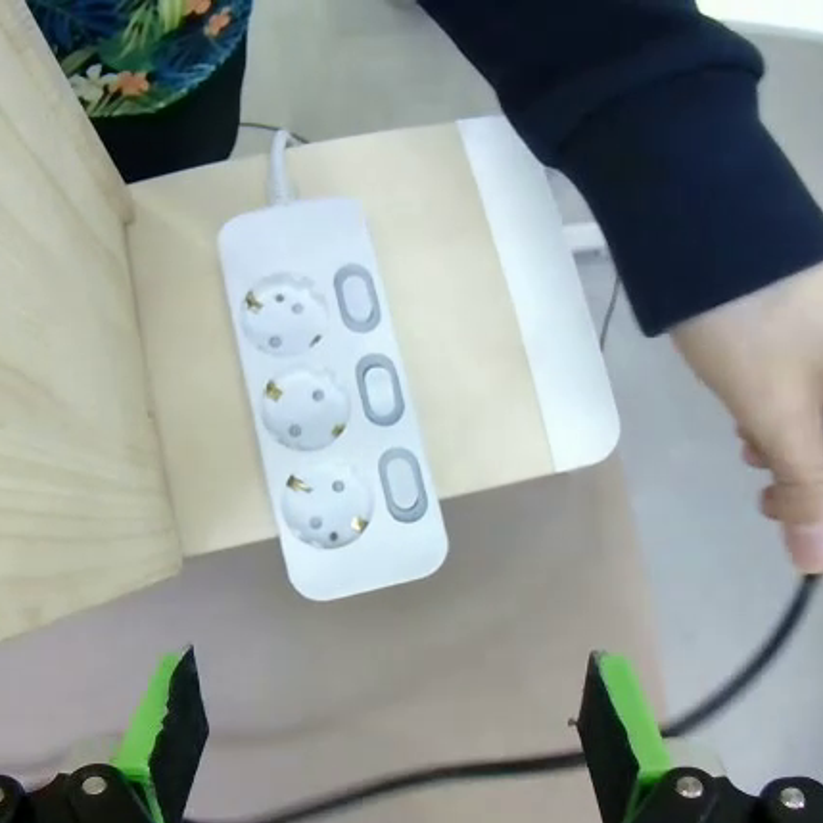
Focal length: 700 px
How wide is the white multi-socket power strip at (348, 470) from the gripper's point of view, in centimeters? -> Best guess: 6.6 cm.
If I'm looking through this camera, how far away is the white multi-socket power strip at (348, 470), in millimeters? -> Maybe 292 mm.
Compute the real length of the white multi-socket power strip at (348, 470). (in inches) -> 6.9 in or so.
